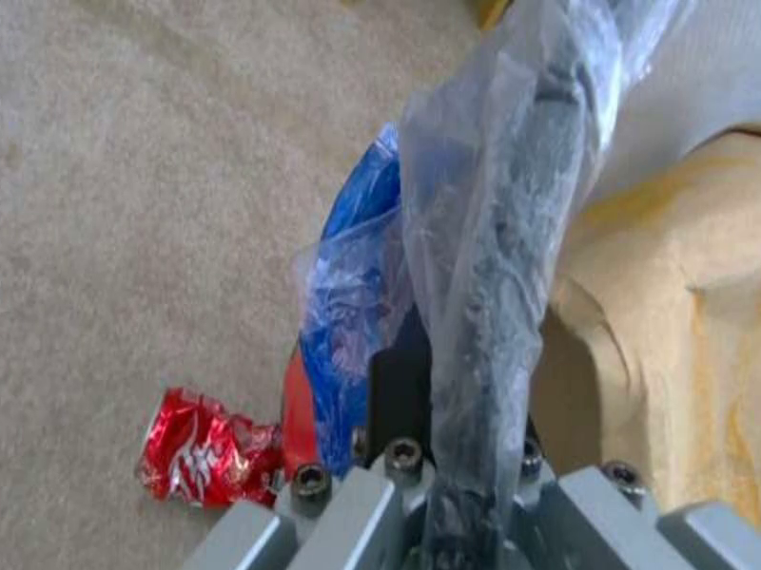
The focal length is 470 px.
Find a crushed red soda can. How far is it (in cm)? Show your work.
Pixel: (206, 454)
Edges: (146, 436), (275, 474)
Span in the image = √((275 - 146)² + (474 - 436)²) = 134 px
Real span ≈ 9.3 cm
Distance = focal length × real span / span in the image = 470 × 9.3 / 134 = 32.6 cm
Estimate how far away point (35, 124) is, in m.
0.402
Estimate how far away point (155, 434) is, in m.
0.316
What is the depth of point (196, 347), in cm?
40.6
